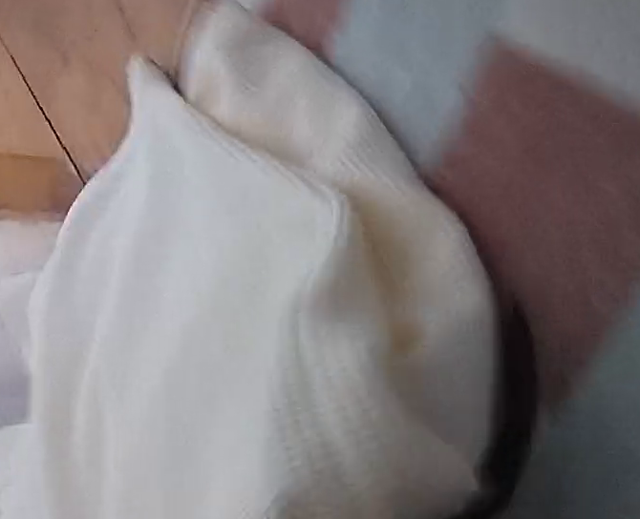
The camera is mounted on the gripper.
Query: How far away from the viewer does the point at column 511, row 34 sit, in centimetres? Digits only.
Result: 16.7
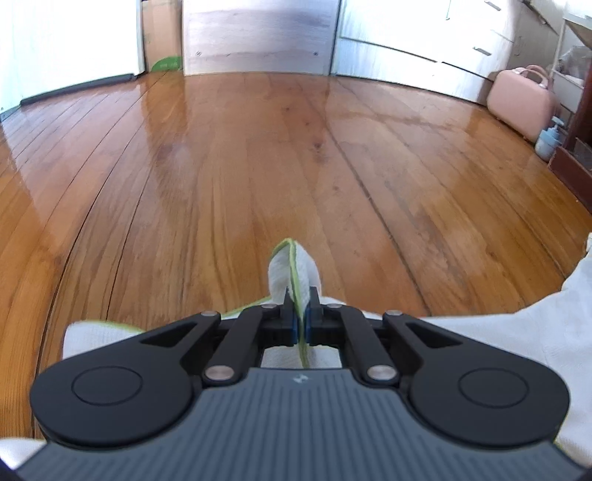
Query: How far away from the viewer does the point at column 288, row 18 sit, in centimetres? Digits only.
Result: 58.3
